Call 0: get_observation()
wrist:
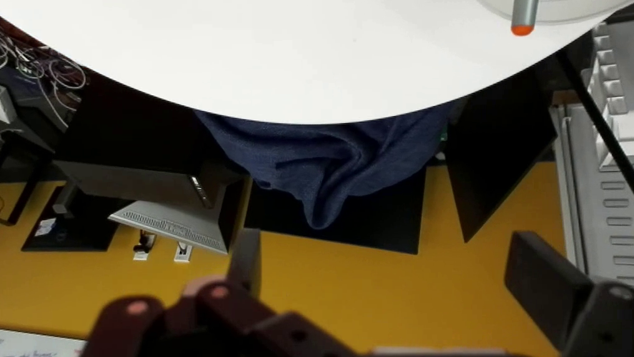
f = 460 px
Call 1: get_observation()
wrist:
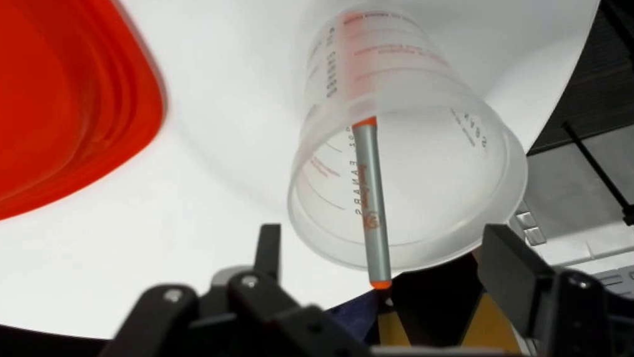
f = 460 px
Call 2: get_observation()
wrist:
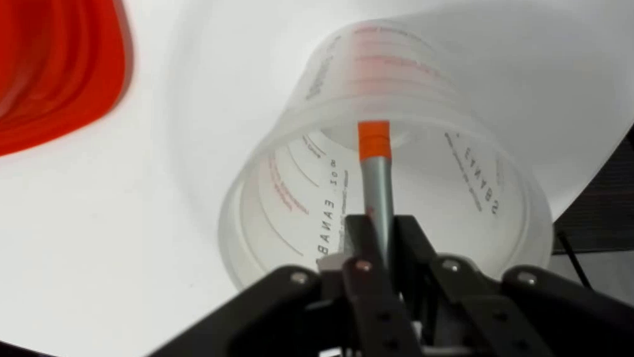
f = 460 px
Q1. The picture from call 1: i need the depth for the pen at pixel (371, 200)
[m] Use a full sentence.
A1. The camera is separated from the pen at pixel (371, 200) by 0.2 meters.

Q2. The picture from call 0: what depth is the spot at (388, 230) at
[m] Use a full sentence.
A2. The image puts the spot at (388, 230) at a depth of 1.4 meters.

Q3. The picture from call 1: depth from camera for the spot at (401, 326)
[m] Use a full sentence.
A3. The camera is separated from the spot at (401, 326) by 1.5 meters.

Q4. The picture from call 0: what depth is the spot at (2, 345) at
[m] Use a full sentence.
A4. The depth of the spot at (2, 345) is 1.9 meters.

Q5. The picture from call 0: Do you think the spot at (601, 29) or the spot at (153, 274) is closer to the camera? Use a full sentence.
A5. Weighing the spot at (601, 29) against the spot at (153, 274) for camera distance, the nearer is the spot at (601, 29).

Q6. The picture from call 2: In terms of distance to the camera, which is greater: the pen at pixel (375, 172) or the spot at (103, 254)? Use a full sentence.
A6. Seen from the camera, of the pen at pixel (375, 172) and the spot at (103, 254) the further one is the spot at (103, 254).

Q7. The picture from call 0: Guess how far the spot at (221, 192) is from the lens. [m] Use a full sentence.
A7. The spot at (221, 192) is at a depth of 1.7 meters.

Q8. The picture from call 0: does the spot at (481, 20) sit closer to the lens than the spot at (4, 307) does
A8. Yes.

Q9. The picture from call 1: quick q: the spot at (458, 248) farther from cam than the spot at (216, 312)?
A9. Yes.

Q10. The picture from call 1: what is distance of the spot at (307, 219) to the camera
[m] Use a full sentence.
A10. The spot at (307, 219) lies at roughly 0.2 meters from the camera.

